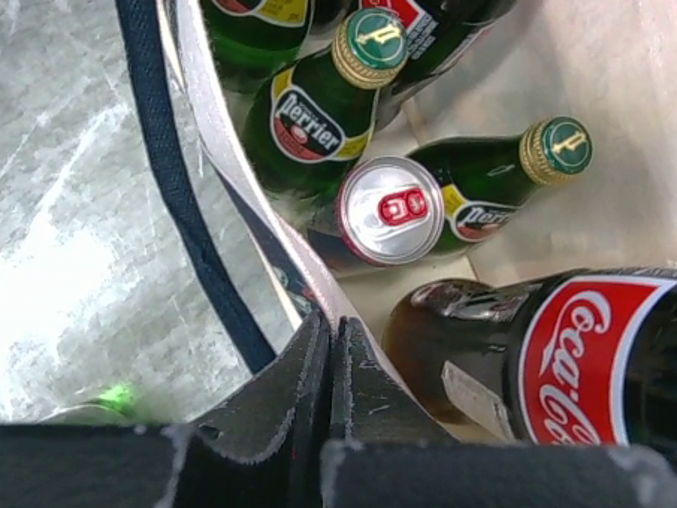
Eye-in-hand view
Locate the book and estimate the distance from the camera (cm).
not in this picture
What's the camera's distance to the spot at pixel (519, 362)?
16.1 cm
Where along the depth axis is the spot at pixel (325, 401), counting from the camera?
9.6 cm
